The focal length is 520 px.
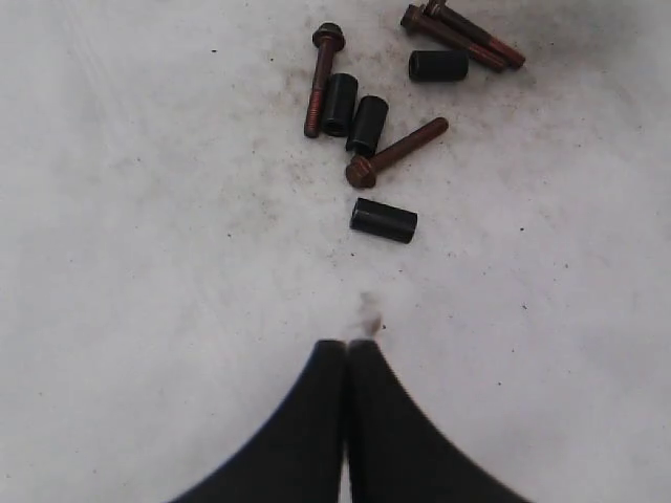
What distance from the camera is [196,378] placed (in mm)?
244

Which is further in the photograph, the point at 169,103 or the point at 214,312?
the point at 169,103

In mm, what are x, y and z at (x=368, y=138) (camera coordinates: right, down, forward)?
(18, -51, 291)

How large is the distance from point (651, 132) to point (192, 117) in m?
0.292

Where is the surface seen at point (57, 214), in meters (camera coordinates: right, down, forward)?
(-0.141, -0.007, 0.264)

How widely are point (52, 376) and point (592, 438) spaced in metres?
0.260

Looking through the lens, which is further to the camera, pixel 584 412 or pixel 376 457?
pixel 584 412

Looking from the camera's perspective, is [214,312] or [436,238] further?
[436,238]

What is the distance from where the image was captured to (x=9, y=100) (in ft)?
0.933

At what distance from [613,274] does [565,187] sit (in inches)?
2.27

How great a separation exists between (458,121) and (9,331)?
26.7 cm

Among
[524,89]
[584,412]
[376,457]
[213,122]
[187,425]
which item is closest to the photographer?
[376,457]

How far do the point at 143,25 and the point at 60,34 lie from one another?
4.6cm

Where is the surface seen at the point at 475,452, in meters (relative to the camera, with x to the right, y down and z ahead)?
(0.066, 0.107, 0.250)

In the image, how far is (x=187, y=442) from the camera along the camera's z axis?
23.4cm

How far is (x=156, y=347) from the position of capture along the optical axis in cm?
24.7

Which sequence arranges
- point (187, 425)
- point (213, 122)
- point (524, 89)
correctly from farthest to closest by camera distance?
point (524, 89) > point (213, 122) > point (187, 425)

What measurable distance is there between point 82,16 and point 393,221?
0.223m

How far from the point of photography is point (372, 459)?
7.0 cm

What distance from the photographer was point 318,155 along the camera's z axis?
0.300 metres

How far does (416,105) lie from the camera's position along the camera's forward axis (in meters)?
0.324

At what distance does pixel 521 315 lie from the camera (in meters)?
0.280

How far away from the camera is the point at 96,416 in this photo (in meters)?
0.233
